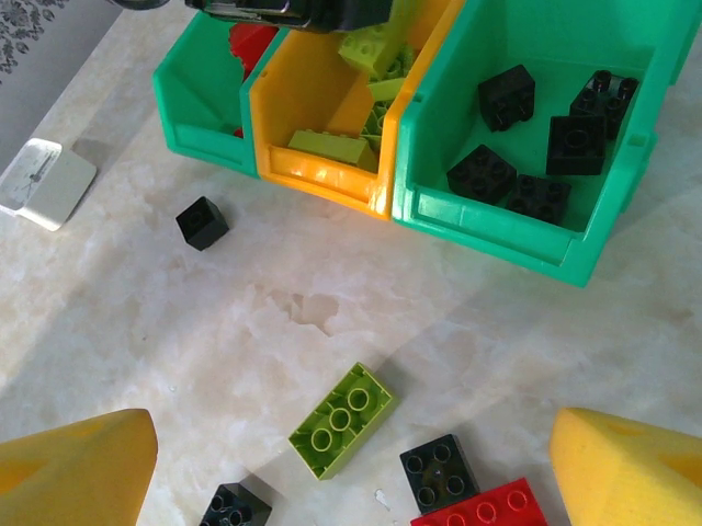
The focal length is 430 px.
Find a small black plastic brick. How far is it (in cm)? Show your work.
Location: (440, 476)
Edge pixels: (410, 484), (467, 463)
Apparent size = √((467 − 410)² + (484 − 463)²) = 61 px
Real size ≈ 3.2 cm
Depth = focal length × real size / apparent size = 430 × 3.2 / 61 = 22.6 cm
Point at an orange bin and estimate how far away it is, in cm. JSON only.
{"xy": [308, 88], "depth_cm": 33.7}
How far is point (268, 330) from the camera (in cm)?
32.0
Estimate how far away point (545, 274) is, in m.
0.238
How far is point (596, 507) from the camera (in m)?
0.079
